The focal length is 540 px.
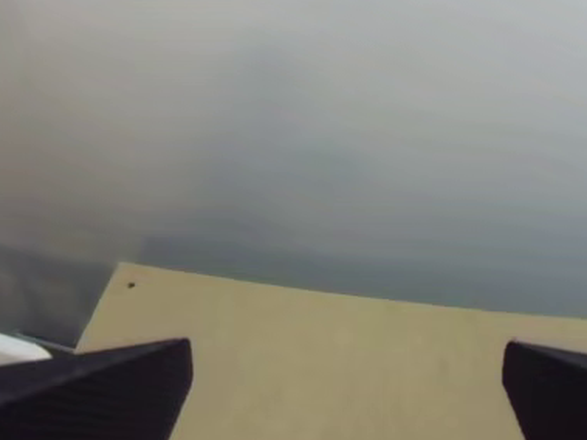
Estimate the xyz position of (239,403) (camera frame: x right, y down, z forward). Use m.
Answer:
(-0.044, 0.141, 0.395)

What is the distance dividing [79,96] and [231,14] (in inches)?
8.32

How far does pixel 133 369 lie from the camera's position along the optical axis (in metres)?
0.083

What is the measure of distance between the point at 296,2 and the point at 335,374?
0.320 metres

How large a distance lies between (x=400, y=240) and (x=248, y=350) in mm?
242

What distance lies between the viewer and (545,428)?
0.083m

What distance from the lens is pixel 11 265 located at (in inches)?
31.39

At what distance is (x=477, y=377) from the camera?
0.408 meters

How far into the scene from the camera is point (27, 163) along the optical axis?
64.2 centimetres

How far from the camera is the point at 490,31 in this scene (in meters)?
0.426

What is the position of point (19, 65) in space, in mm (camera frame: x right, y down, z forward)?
(-324, -177, 549)

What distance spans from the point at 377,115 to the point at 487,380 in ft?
0.869

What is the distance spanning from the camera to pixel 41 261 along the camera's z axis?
76.6 cm

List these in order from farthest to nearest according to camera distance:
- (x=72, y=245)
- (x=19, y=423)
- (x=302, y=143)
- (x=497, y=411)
(x=72, y=245)
(x=302, y=143)
(x=497, y=411)
(x=19, y=423)

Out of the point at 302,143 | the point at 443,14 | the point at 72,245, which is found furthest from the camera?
the point at 72,245

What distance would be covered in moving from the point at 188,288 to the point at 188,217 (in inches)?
6.77

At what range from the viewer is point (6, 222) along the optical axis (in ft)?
2.395

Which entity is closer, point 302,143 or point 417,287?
point 302,143

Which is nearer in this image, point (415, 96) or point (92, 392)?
point (92, 392)

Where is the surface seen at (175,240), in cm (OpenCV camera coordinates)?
(-15.0, 2.6, 66.8)

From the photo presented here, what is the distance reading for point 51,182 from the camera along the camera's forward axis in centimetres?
65.3

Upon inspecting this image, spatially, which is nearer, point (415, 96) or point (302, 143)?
point (415, 96)

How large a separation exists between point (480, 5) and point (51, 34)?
43.6cm
